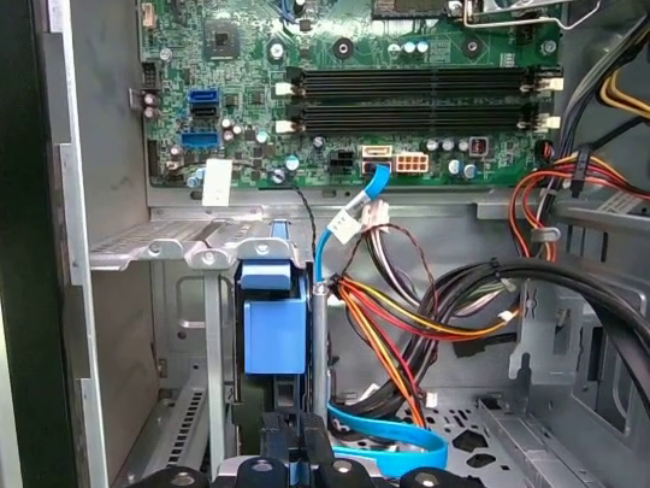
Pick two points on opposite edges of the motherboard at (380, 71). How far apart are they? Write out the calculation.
Real size: about 23.8 cm
Edge pixels: (142, 71), (559, 71)
Size in the image = 559 - 142 = 417 px
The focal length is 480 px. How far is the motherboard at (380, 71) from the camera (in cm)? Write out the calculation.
Distance = focal length * real size / size in the image = 480 * 23.8 / 417 = 27.4 cm
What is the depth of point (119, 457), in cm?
23.0
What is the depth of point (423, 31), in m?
0.276
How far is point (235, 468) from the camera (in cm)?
11.9
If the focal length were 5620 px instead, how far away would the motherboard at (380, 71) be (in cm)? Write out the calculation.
Distance = focal length * real size / size in the image = 5620 * 23.8 / 417 = 320.8 cm
